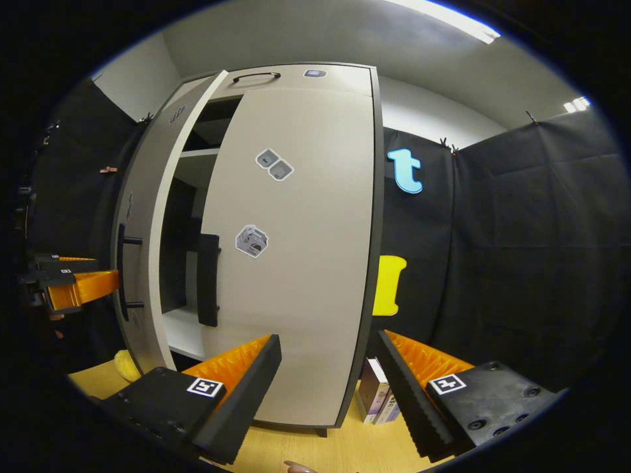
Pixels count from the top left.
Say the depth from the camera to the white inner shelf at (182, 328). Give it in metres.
0.390
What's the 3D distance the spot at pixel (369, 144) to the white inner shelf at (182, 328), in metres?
0.599
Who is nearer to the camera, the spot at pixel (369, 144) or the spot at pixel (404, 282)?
spot at pixel (369, 144)
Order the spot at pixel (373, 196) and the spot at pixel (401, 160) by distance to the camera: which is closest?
spot at pixel (373, 196)
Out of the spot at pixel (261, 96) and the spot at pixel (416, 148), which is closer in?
spot at pixel (261, 96)
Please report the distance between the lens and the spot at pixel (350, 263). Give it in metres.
0.283
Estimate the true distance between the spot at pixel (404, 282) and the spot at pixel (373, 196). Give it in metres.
0.815
